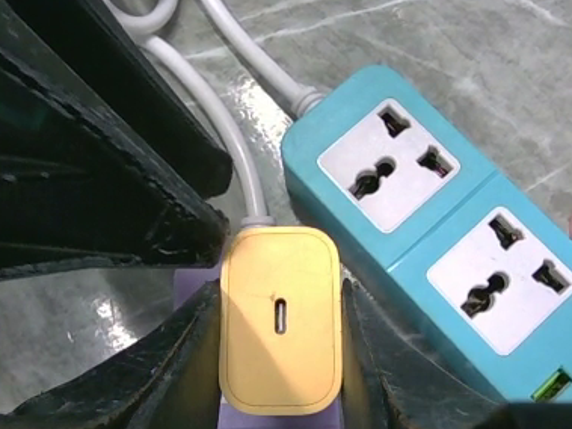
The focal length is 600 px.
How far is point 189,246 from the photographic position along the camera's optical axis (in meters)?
0.130

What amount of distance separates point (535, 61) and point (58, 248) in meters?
0.188

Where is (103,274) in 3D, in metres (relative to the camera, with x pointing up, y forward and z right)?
(-0.022, 0.218, -0.067)

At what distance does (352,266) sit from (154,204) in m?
0.104

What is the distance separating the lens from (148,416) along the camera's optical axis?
0.081 m

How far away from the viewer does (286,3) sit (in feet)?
0.790

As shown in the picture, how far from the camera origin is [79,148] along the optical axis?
0.110 m

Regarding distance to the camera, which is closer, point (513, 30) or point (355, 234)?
point (355, 234)

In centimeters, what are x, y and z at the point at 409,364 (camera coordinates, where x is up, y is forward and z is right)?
(-2.4, 9.2, 1.9)

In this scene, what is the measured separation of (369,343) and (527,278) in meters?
0.093

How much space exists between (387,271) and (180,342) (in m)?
0.089

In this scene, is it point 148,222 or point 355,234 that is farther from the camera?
point 355,234

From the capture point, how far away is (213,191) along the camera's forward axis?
0.156 metres

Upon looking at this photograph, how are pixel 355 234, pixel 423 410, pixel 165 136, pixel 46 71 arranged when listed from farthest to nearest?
pixel 355 234
pixel 165 136
pixel 46 71
pixel 423 410

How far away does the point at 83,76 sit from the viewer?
5.21 inches

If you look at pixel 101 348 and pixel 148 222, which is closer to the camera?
pixel 148 222

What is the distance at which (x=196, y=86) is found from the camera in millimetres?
228

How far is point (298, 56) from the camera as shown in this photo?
0.768ft

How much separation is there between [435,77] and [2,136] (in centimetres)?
16.6

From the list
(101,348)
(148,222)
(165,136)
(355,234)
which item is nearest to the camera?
(148,222)

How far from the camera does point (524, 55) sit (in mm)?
227

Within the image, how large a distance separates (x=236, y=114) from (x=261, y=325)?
116mm

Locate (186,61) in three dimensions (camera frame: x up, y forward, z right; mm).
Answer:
(60, 236, -39)
